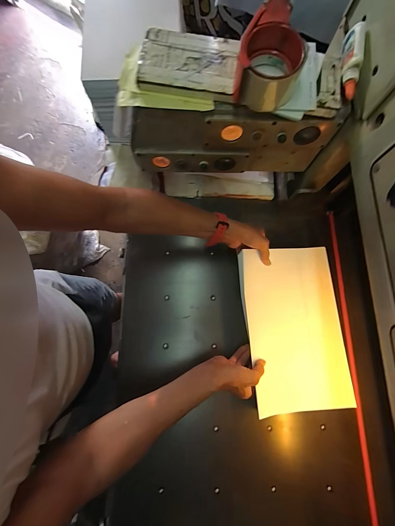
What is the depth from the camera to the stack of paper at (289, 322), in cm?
55.2
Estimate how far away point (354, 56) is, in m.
0.34
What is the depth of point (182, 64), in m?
0.35
